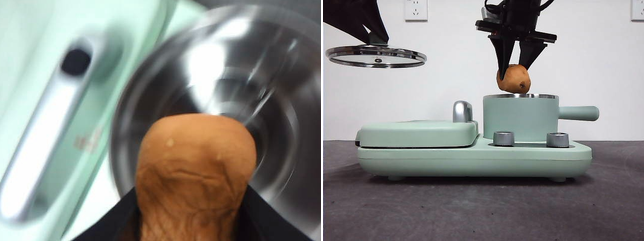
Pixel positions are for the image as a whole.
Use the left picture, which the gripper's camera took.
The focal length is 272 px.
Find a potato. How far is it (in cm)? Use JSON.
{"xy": [194, 173], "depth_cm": 8.8}
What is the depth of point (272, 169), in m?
0.197
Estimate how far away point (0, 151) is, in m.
0.209
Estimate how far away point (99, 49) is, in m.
0.175
